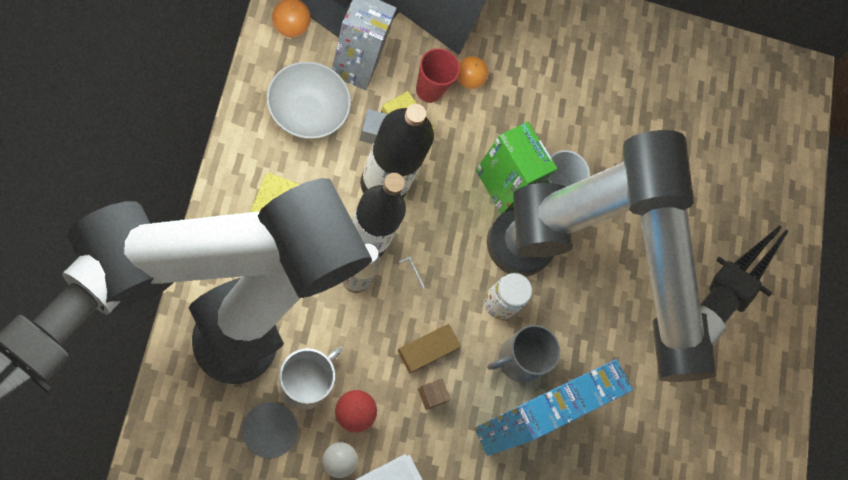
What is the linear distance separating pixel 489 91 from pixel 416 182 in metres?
0.24

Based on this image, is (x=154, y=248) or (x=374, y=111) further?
(x=374, y=111)

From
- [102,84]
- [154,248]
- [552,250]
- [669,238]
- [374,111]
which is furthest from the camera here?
[102,84]

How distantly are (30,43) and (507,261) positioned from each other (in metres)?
1.53

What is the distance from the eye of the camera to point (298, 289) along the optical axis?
122.4cm

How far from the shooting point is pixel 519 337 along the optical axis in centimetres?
174.9

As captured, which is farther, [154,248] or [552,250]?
[552,250]

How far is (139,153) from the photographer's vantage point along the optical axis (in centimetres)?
254.2

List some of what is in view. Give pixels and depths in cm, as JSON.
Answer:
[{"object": "jar", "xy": [508, 296], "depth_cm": 166.2}, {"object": "block", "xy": [434, 394], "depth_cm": 165.4}]

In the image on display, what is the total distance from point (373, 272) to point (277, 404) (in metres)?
0.27

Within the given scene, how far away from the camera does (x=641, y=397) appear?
1765mm

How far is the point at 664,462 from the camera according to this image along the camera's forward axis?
5.701 feet

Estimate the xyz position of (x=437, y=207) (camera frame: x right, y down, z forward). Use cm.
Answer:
(2.5, -5.9, 179.6)

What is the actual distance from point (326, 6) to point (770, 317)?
102.4cm

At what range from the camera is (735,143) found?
6.433 feet

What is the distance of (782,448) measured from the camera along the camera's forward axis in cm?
178.9

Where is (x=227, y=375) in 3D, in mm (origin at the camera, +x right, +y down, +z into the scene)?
(-319, 220, 1600)

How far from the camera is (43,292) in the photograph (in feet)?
7.85
